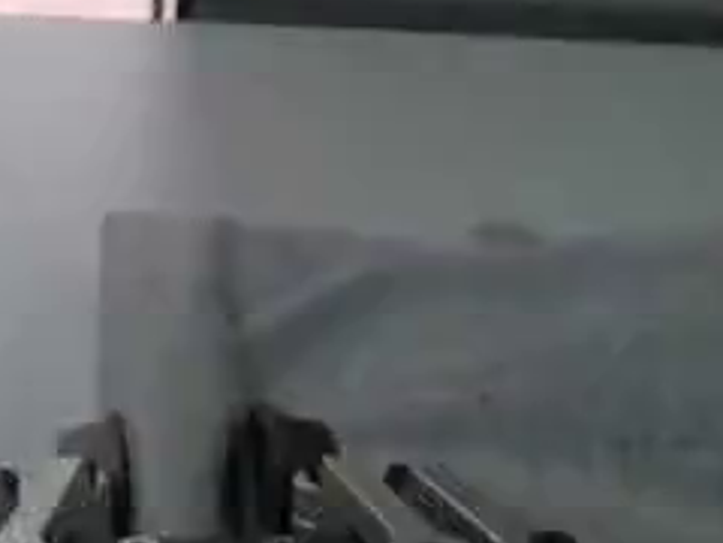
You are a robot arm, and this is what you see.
range offset the spot at pixel (534, 236) behind the spot at pixel (718, 469): 4in
range offset the spot at pixel (221, 137) behind the spot at pixel (423, 387): 6in
range offset the spot at pixel (703, 321) behind the spot at pixel (676, 402): 2in
